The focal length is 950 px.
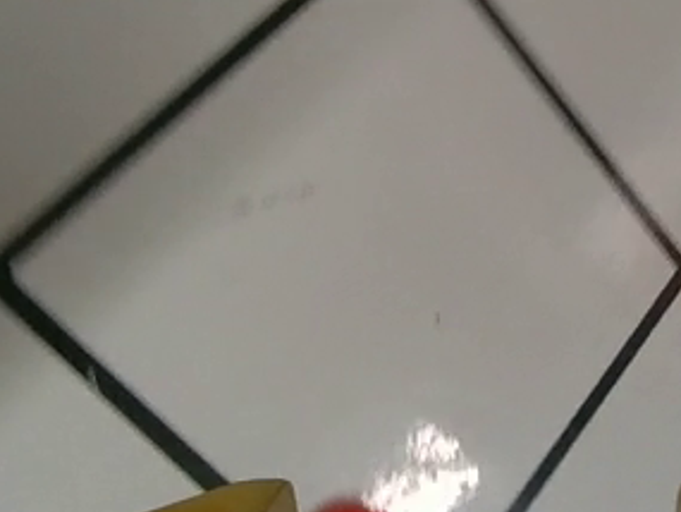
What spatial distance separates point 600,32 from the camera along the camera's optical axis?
0.197 meters

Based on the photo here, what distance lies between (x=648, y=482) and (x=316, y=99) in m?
0.108

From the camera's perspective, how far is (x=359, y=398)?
0.569 feet

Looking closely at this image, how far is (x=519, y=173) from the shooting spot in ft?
0.616

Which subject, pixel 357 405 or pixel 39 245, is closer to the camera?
pixel 39 245

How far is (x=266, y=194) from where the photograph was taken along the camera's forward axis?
16.7cm

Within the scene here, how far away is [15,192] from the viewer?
5.94 inches

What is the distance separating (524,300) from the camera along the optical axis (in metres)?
0.188

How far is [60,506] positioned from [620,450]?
0.360 ft

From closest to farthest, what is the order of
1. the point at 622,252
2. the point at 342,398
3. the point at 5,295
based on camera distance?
1. the point at 5,295
2. the point at 342,398
3. the point at 622,252

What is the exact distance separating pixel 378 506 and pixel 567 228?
0.066 metres

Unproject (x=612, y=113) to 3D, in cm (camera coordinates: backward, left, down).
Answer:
(-19.8, -5.9, -3.1)

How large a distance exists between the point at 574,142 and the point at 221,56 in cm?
7.6

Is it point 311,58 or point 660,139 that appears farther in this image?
point 660,139

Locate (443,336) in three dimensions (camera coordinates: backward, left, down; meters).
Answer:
(-0.180, -0.020, 0.015)

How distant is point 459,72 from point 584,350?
6.3cm

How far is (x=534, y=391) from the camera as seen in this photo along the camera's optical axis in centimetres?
18.8

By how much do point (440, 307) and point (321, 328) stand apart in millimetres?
24

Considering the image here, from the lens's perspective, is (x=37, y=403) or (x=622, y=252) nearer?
(x=37, y=403)

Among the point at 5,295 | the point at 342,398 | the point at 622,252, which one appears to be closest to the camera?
the point at 5,295

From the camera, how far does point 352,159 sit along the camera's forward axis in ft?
0.568

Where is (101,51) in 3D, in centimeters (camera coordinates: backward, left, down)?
(-15.6, 3.8, -3.3)

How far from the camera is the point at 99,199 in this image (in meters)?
0.156
